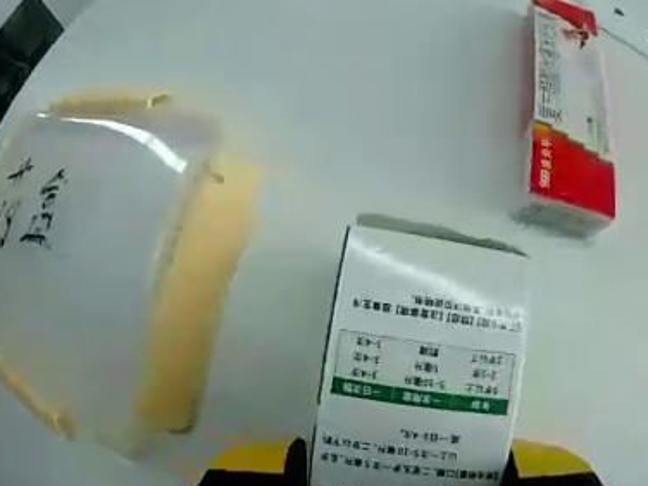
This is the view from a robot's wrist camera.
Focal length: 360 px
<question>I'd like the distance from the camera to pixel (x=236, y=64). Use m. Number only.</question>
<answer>0.185</answer>
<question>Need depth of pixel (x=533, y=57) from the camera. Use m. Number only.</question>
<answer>0.136</answer>
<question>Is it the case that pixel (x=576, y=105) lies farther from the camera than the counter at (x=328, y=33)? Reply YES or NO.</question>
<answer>NO.</answer>
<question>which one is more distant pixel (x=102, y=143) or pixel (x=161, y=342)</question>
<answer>pixel (x=102, y=143)</answer>
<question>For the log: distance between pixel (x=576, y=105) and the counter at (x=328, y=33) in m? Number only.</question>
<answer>0.134</answer>
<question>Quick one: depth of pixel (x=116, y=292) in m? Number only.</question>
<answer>0.145</answer>
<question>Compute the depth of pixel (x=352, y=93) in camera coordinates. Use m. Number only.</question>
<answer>0.166</answer>
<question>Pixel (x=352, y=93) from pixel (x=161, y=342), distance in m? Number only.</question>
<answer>0.139</answer>
